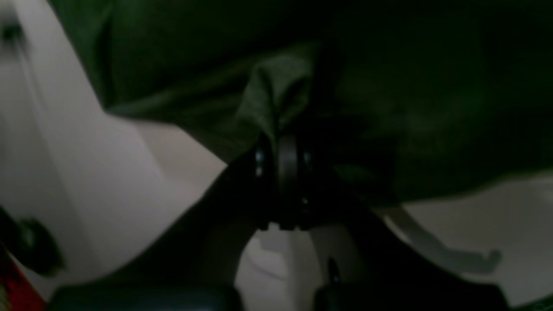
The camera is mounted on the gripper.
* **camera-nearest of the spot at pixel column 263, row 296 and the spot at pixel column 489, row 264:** The spot at pixel column 489, row 264
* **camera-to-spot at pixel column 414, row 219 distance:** 125 millimetres
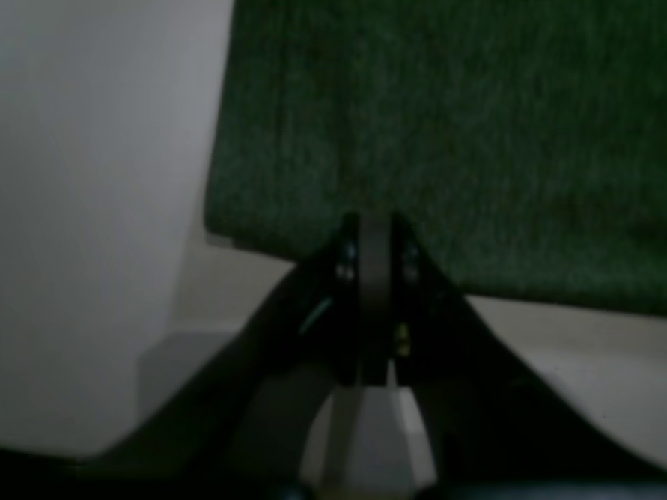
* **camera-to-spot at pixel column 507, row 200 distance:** 122 millimetres
